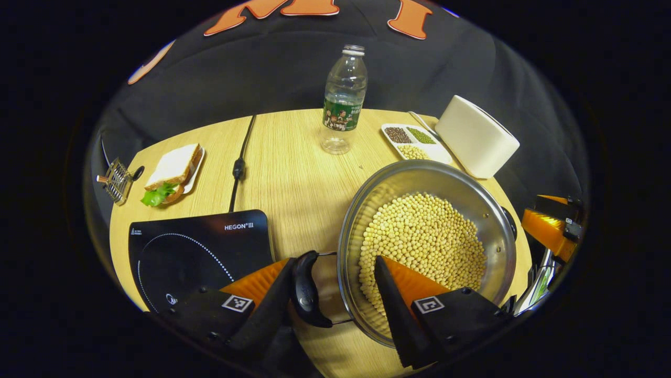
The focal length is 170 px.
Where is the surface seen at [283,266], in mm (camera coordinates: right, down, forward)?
(-44, 73, 121)

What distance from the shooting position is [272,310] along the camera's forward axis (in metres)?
0.068

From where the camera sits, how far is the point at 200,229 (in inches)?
5.27

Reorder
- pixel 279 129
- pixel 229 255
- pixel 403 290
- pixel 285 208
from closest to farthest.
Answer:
pixel 403 290 < pixel 229 255 < pixel 285 208 < pixel 279 129

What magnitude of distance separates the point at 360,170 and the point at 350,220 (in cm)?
14.4

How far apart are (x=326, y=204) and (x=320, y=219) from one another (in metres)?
0.025

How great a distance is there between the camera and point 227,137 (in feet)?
0.922

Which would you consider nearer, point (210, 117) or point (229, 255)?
point (229, 255)

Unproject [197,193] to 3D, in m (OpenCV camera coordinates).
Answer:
(-0.214, 0.006, 0.193)

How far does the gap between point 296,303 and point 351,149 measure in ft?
0.901

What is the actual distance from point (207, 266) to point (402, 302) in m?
0.171

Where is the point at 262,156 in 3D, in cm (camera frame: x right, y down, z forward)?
(-12.3, -6.5, 25.7)

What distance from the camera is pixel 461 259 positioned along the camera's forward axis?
0.167 meters

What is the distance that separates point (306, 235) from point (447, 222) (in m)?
0.201

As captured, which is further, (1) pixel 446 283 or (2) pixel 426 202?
(2) pixel 426 202

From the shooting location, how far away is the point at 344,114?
0.211 metres

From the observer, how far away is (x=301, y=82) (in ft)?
1.065

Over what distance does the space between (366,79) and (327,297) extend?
1.019ft

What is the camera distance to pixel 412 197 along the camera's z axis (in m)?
0.219

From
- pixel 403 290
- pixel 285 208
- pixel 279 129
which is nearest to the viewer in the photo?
pixel 403 290

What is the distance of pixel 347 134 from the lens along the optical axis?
0.244 metres

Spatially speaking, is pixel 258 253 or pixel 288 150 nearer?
pixel 258 253

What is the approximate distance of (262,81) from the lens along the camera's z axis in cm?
28.6
